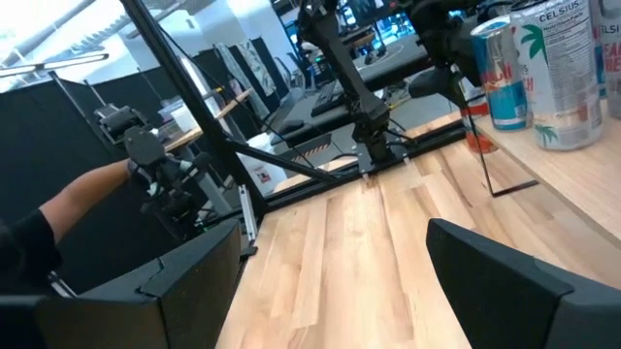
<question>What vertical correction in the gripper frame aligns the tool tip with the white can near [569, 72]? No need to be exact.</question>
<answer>Up: 5 cm.</answer>
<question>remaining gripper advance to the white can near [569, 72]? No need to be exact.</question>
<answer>Approx. 20 cm.</answer>
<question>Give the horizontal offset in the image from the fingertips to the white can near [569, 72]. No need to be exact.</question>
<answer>Right: 23 cm.</answer>
